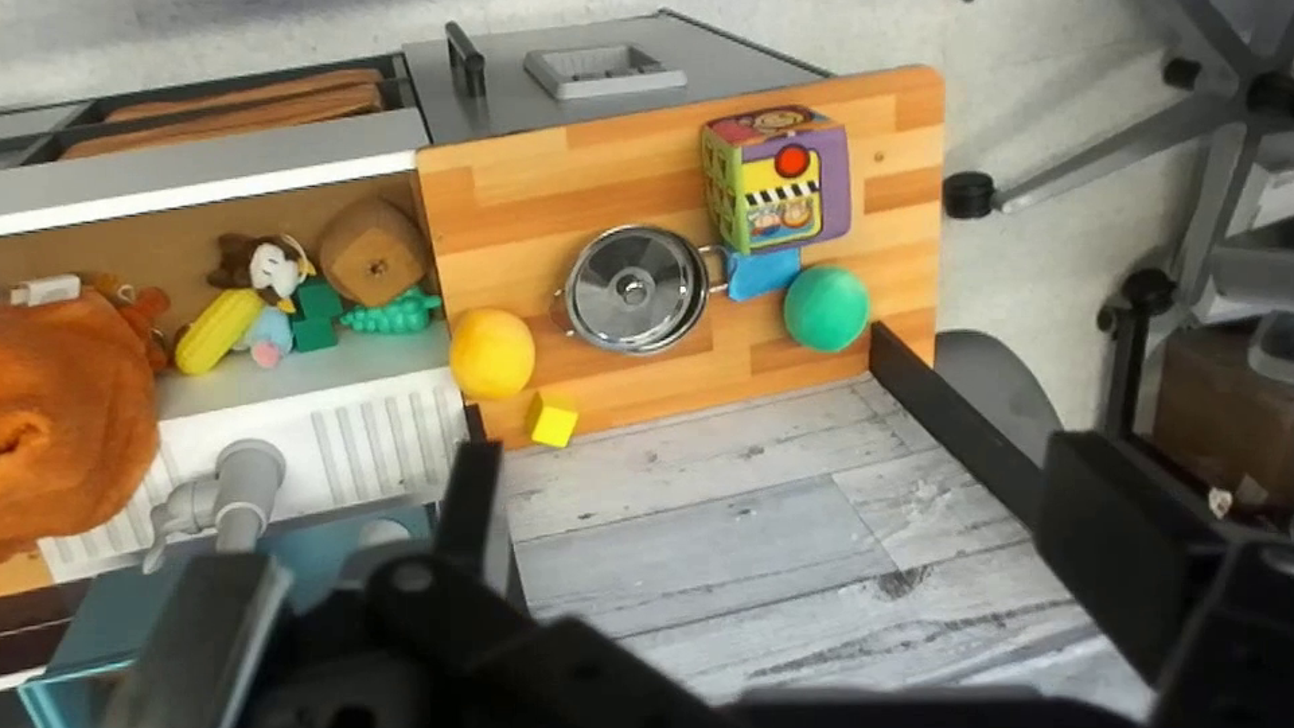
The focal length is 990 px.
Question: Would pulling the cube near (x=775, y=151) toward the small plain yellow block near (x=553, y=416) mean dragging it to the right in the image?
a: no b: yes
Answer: a

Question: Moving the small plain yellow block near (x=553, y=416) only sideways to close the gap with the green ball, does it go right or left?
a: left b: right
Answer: b

